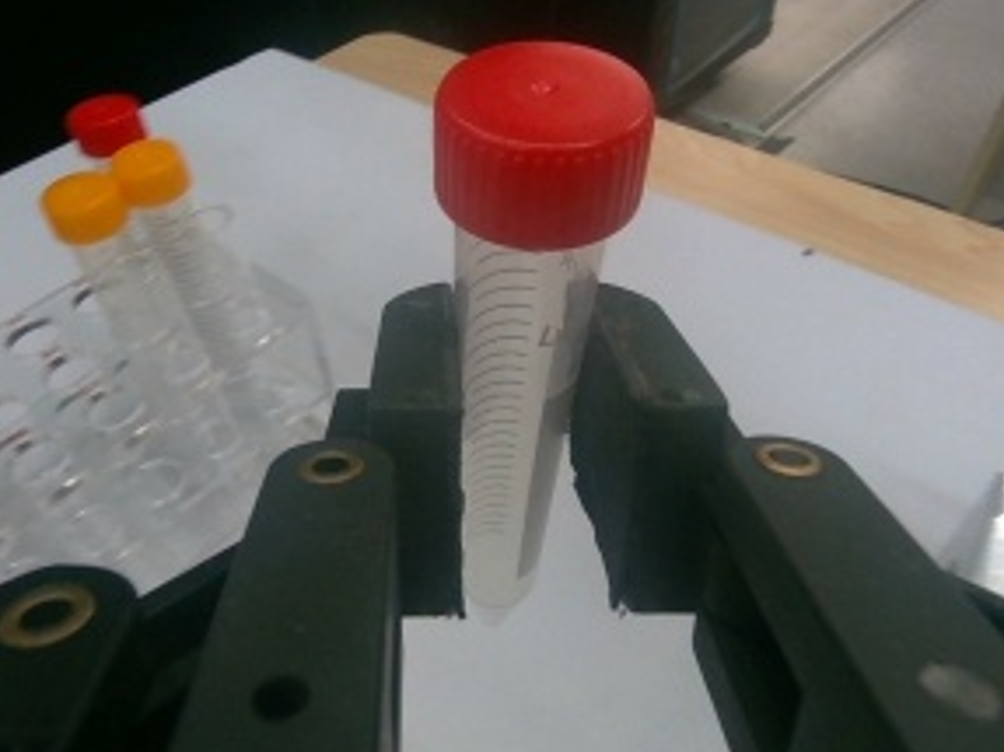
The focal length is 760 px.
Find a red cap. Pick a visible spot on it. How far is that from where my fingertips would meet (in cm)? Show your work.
Where the fingertips would meet: pixel (521, 400), depth: about 11.2 cm
Red cap: pixel (540, 103), depth: about 6.5 cm
Ahead = object depth - fingertip depth = 6.5 - 11.2 = -4.7 cm
Right of the fingertips: about -0.2 cm
Down from the fingertips: about -2.8 cm
Distance = sqrt(ahead^2 + right^2 + down^2) = sqrt((-4.7)^2 + (-0.2)^2 + (-2.8)^2) = 5.5 cm
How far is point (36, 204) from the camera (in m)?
0.422
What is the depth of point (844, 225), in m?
0.405
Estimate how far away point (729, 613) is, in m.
0.075
